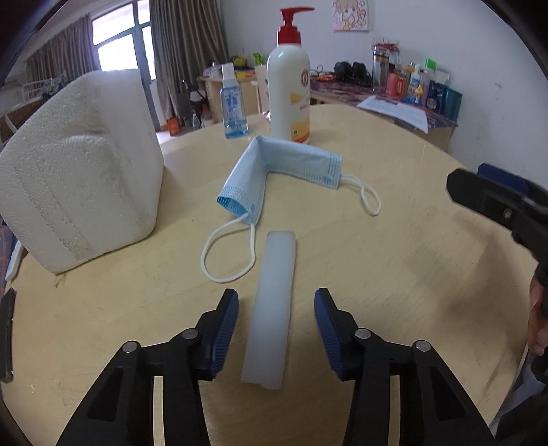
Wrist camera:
[request] Estimate the distance from the camera to pixel <278, 71>.
(A) 67.9 centimeters (B) 34.1 centimeters (C) 8.6 centimeters (D) 17.2 centimeters
[reply] D
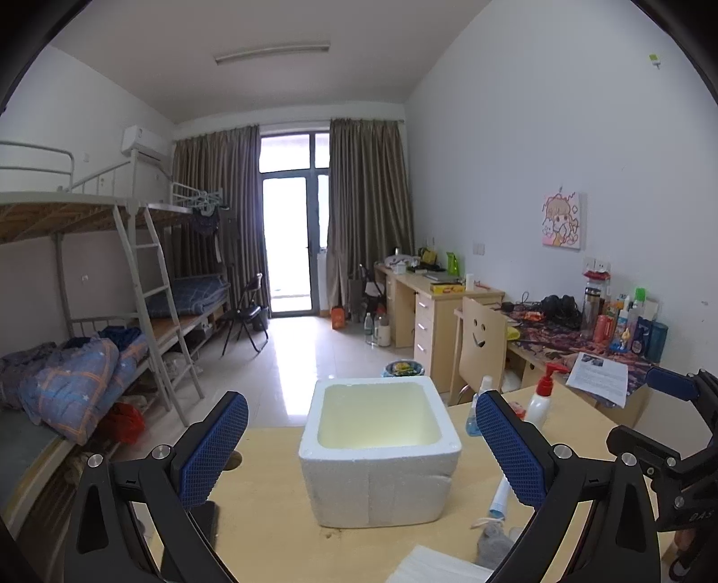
[request] Estimate the distance from the camera to pixel <319, 434>.
(A) 30.5 centimeters (B) 46.0 centimeters
[reply] A
